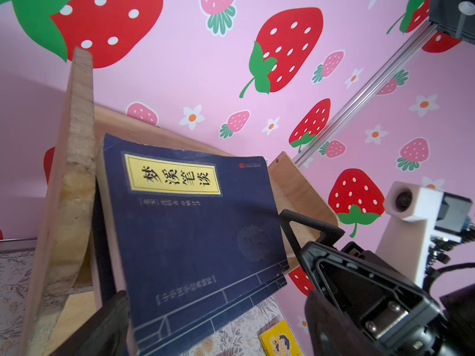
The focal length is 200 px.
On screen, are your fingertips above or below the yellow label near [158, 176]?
Below.
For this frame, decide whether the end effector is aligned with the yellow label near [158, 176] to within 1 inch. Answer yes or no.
No.
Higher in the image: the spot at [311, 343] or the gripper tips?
The gripper tips.
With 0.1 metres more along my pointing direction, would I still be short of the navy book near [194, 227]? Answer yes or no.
No.
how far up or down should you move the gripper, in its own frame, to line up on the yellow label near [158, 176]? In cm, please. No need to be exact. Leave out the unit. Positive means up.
2
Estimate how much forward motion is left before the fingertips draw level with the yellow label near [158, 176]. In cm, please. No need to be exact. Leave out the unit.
9
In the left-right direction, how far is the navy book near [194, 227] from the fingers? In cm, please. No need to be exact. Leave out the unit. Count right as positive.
-2
